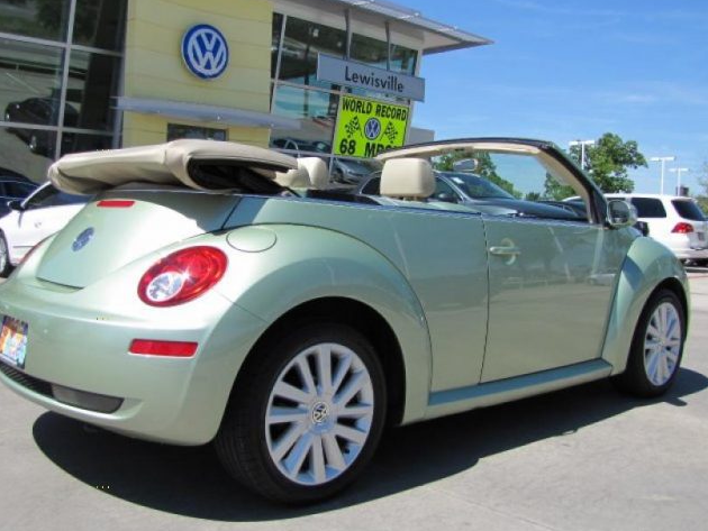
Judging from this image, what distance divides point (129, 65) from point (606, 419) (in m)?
16.6

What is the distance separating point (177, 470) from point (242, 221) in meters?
1.22

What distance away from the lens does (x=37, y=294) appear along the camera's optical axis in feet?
10.9

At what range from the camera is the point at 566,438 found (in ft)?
14.2

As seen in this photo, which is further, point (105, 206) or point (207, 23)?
point (207, 23)

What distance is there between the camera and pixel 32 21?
1851 cm

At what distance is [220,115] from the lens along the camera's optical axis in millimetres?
19872

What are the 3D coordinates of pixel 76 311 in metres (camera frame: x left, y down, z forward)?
(1.08, 0.18, 3.01)

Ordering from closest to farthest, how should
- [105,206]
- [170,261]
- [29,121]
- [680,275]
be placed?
[170,261] < [105,206] < [680,275] < [29,121]

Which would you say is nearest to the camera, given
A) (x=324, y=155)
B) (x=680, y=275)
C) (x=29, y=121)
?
(x=680, y=275)

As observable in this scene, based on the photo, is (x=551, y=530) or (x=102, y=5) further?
(x=102, y=5)

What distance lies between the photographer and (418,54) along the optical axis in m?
27.1

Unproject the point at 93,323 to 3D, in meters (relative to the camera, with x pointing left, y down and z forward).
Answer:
(0.98, 0.22, 2.92)

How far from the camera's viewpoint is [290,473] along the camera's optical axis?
3.07m

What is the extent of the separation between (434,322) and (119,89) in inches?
717

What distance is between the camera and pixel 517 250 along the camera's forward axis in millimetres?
4101

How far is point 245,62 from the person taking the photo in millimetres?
21040

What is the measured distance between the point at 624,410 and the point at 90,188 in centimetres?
345

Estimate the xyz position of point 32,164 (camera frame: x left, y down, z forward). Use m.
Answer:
(7.93, -2.49, 18.95)

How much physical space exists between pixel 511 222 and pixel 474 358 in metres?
0.78

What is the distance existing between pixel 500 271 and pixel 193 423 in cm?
182

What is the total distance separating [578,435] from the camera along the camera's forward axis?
4.38 metres

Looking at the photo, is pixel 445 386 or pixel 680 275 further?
pixel 680 275
